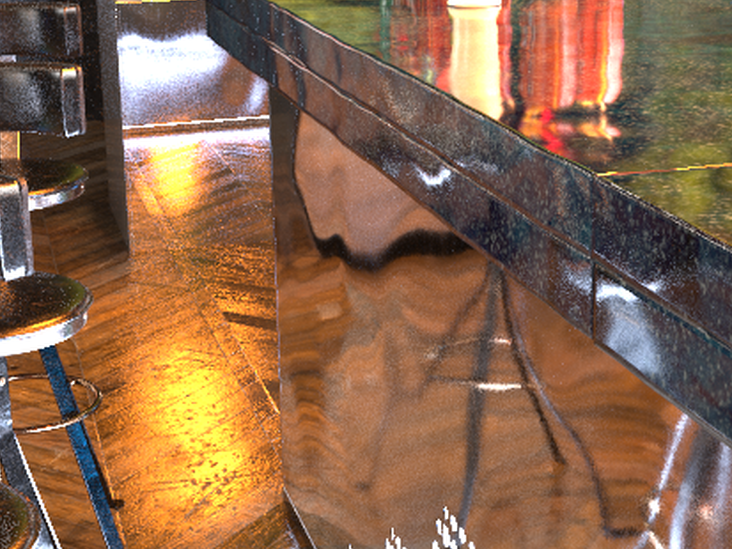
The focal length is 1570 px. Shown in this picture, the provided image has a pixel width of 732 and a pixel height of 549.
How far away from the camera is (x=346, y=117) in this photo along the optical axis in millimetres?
2089

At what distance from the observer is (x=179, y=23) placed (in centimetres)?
523

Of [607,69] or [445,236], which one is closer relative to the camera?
[607,69]

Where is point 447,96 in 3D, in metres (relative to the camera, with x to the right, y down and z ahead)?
(0.08, -0.19, 1.66)

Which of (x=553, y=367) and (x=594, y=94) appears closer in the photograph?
(x=594, y=94)

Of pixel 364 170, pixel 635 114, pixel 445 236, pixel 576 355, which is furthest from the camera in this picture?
pixel 364 170

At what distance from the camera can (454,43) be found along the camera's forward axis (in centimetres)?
202

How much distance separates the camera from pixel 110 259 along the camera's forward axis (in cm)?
533

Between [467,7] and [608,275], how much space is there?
45.0 inches

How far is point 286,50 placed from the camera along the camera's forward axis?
243 cm

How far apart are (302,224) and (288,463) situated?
0.63 meters

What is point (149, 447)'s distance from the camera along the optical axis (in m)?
3.76

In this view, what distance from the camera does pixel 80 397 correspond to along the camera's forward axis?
160 inches

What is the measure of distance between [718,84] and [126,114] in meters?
3.79

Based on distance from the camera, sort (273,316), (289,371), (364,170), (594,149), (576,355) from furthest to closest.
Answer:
(273,316), (289,371), (364,170), (576,355), (594,149)

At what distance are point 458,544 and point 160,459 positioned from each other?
1.61 metres

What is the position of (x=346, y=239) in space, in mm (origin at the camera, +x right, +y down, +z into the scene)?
(-34, -59, 2659)

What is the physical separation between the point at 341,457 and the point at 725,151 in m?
1.59

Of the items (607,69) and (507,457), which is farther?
(507,457)

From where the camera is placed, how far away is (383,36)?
2.11m

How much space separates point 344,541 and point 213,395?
1244 millimetres

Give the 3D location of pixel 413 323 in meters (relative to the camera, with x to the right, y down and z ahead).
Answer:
(0.07, 0.07, 2.30)

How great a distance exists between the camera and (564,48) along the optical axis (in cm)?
195
